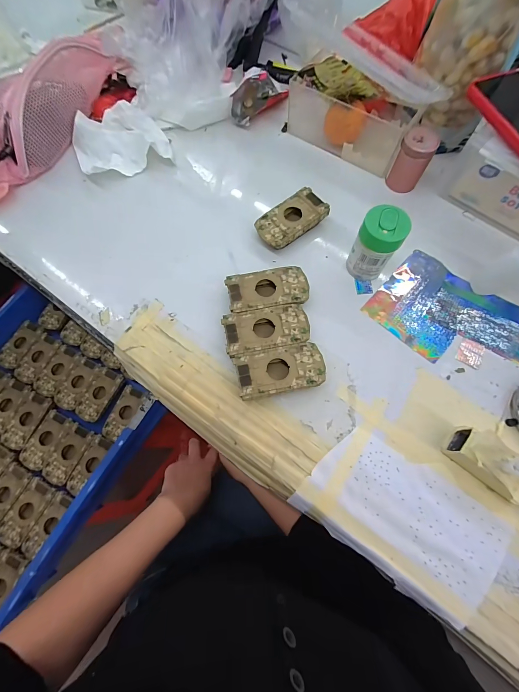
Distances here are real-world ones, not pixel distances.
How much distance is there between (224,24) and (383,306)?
0.47 m

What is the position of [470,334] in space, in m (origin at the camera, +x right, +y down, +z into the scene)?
(0.256, -0.014, 0.353)

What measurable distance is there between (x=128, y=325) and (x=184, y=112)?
353mm

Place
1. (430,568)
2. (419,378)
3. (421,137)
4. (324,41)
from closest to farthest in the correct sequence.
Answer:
1. (430,568)
2. (419,378)
3. (421,137)
4. (324,41)

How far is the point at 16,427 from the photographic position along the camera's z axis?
524 millimetres

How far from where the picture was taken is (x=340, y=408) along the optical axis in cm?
32.8

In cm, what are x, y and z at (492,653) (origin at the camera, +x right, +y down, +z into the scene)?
(20.8, 27.5, 26.1)

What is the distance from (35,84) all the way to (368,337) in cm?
55.9

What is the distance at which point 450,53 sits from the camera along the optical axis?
37.0 cm

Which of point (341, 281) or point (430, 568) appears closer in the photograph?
point (430, 568)

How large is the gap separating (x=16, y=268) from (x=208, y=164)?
0.32 meters

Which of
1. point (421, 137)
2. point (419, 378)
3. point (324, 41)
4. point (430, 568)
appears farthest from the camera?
point (324, 41)

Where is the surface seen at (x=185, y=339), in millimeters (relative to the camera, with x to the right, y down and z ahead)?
(-90, -8, 357)

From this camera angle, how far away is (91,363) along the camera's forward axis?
0.56 m

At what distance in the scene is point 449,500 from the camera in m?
0.30

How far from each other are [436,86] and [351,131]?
11.0 centimetres

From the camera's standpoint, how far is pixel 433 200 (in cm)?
43.6

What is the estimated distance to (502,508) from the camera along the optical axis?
11.45 inches

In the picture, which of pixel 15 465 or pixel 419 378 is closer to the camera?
pixel 419 378

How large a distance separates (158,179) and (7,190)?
21.5 cm

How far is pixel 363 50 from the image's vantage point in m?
0.42

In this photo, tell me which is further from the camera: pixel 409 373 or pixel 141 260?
pixel 141 260

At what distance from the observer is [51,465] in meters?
0.50
